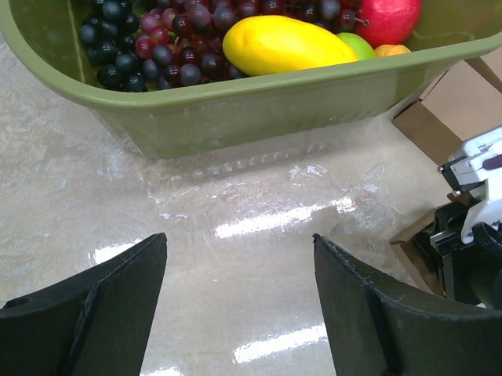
1. Would you say the box at (409,252) is less than 20 centimeters from the gripper's fingertips? Reply YES or NO.
NO
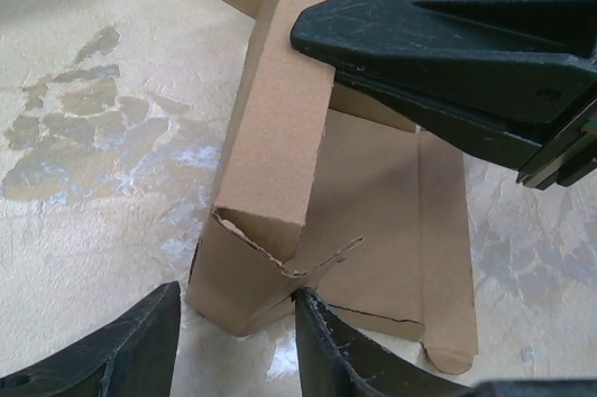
2. Would you say the paper box at (274,142) is less than 12 centimeters from the gripper's fingertips? Reply YES or NO.
YES
